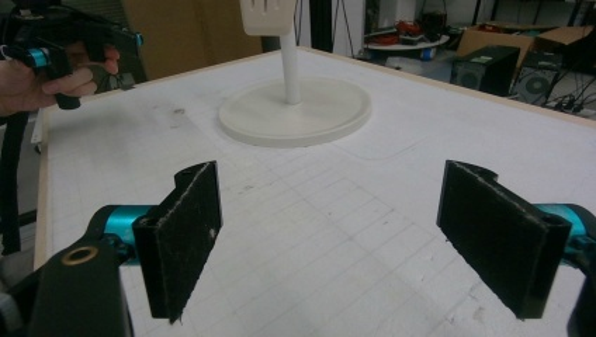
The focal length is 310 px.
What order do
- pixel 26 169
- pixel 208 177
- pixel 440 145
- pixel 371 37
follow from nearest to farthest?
pixel 208 177 < pixel 440 145 < pixel 26 169 < pixel 371 37

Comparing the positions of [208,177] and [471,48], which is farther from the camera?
[471,48]

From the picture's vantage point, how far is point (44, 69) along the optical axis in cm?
33.9

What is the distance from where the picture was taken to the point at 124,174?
12.61 inches

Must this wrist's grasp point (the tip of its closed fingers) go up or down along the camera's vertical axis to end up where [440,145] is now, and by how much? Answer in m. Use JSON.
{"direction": "up", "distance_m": 0.031}

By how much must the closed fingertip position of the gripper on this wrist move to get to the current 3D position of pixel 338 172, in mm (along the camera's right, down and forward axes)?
(30, -3, 184)

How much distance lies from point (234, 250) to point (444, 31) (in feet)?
10.908

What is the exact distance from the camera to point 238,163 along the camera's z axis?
1.059ft

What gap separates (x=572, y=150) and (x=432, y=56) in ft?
9.117

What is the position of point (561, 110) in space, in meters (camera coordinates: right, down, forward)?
(1.419, -0.311, 1.631)

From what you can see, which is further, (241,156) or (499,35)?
(499,35)

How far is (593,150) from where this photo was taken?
29.4cm

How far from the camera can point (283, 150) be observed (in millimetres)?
336

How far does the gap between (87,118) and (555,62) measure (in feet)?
6.058

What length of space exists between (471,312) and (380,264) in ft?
0.186

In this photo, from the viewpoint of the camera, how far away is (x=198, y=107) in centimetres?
46.0

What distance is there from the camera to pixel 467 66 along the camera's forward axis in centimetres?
149.0

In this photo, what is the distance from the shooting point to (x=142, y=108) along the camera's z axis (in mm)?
474

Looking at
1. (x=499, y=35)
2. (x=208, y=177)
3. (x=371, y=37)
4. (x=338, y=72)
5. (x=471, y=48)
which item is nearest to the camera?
(x=208, y=177)

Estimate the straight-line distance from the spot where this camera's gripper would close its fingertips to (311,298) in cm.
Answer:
10.5

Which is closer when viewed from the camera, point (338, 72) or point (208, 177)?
point (208, 177)

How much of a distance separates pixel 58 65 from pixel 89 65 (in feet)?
0.364

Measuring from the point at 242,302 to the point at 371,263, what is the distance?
88mm

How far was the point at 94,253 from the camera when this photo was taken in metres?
0.059

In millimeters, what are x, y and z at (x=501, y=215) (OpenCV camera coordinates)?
(51, 12, 76)

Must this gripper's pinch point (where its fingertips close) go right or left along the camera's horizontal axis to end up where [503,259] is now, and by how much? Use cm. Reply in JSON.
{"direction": "right", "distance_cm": 4.2}

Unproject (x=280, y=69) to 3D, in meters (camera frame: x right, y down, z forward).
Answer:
(-0.034, -0.192, 0.595)
